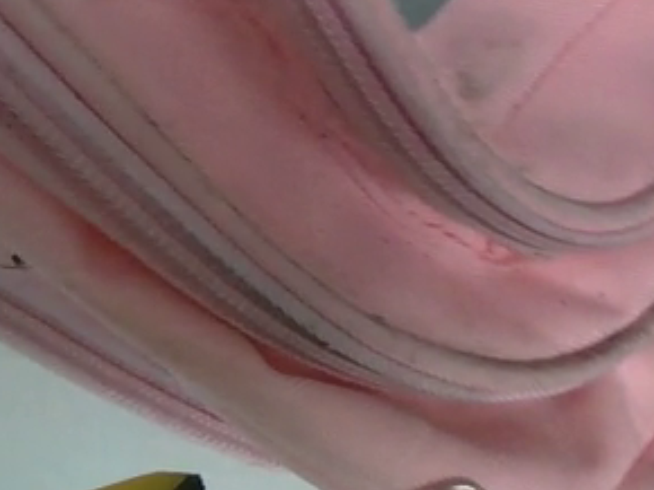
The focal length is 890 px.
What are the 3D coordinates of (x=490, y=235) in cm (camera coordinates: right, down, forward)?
(2.6, -0.1, 13.8)

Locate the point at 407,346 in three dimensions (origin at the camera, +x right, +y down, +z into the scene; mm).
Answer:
(12, 15, 131)

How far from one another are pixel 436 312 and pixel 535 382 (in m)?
0.023

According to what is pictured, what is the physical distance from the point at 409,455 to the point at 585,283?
4.4 centimetres

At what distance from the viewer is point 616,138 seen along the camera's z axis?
15.1 centimetres

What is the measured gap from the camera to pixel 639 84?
155mm

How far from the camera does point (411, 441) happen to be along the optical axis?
13.5 cm

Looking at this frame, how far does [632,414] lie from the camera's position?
0.165m

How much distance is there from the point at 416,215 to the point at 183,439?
96 millimetres

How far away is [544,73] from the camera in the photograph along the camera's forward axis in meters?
0.144

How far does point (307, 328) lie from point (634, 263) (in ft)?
0.225

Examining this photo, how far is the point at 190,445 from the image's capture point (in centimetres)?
20.6

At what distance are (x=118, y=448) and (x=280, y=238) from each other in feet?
0.313

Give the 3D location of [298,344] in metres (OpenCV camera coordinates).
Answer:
(-0.003, 0.014, 0.126)

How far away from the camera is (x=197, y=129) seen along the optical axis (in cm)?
11.7

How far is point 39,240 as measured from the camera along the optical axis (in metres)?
0.122

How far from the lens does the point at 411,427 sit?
136 millimetres

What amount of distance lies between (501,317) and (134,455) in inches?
3.79
